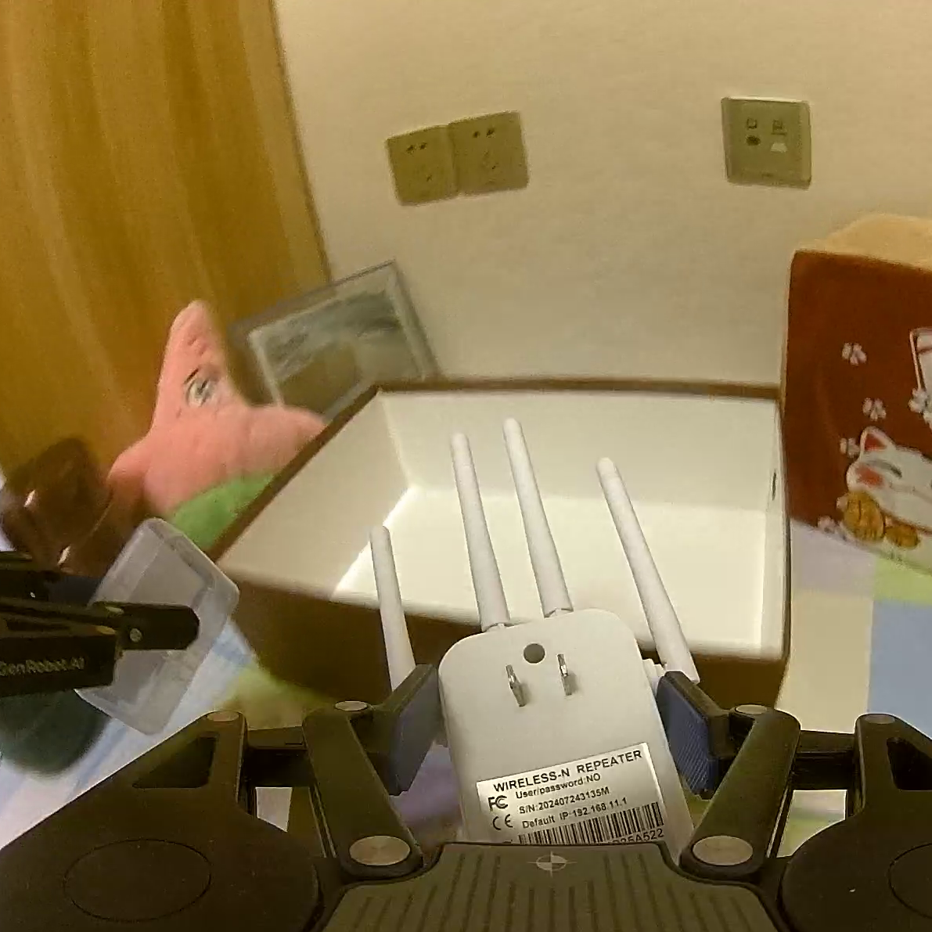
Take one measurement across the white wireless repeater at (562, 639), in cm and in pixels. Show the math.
Actual size ≈ 4.5 cm
Endpoints: (445, 655), (631, 631)
Size in pixels = √((631 − 445)² + (655 − 631)²) = 188 px
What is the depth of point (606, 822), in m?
0.111
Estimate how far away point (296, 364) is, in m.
0.618
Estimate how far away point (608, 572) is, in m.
0.443
